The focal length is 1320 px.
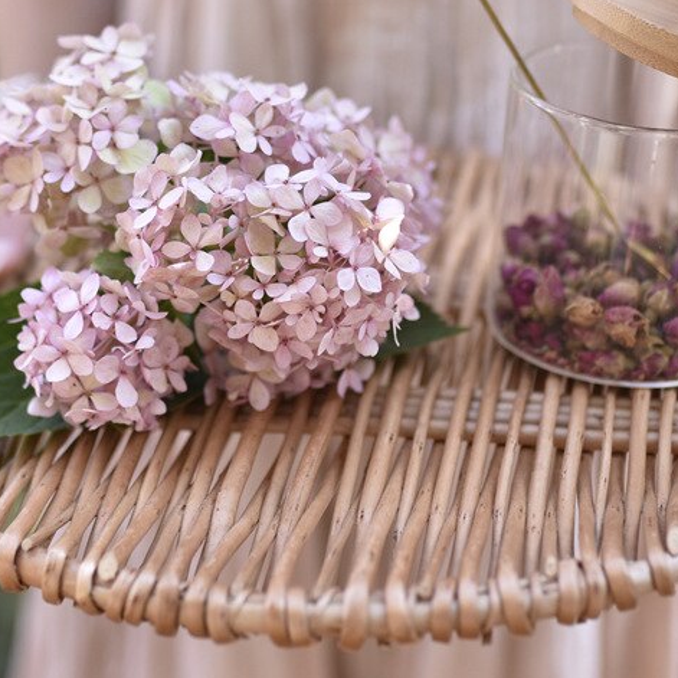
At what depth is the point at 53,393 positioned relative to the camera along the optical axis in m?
0.55

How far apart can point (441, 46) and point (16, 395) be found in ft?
1.14

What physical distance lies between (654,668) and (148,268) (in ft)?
1.43

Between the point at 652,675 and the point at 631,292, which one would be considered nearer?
the point at 631,292

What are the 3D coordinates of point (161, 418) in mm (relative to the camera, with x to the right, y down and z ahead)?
(-77, 34, 583)

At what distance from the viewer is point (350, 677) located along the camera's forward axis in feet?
2.87

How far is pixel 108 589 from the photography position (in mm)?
482

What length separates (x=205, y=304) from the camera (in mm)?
549

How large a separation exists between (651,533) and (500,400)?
11 centimetres

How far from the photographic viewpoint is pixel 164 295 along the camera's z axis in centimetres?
55

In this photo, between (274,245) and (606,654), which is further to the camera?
(606,654)

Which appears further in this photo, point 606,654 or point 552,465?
point 606,654

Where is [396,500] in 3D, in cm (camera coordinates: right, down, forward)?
(2, 6, 53)

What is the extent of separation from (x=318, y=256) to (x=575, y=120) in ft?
0.51

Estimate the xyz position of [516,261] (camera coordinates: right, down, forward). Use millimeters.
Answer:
(83, -36, 614)

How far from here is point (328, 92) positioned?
60 centimetres

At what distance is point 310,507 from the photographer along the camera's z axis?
0.53 m

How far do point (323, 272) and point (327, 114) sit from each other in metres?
0.09

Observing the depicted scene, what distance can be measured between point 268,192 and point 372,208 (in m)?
0.06

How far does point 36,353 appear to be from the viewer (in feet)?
1.77

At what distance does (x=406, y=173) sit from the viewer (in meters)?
0.61
